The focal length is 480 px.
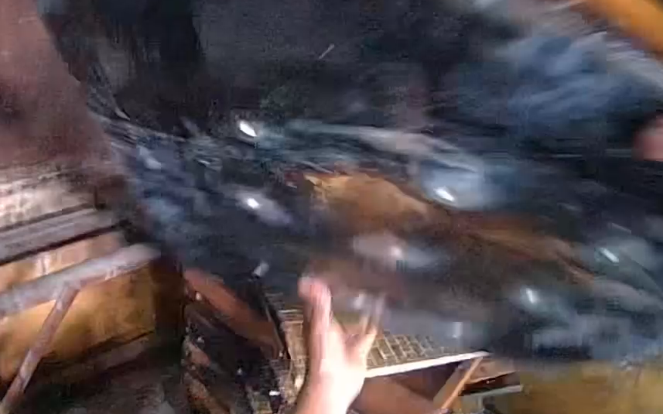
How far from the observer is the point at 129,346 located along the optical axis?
1.813 metres

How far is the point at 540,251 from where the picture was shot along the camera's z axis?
0.296m

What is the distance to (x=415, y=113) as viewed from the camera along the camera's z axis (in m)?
0.215

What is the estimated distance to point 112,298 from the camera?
5.474 ft

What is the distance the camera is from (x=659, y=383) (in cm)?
121.9

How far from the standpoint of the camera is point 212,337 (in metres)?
0.960
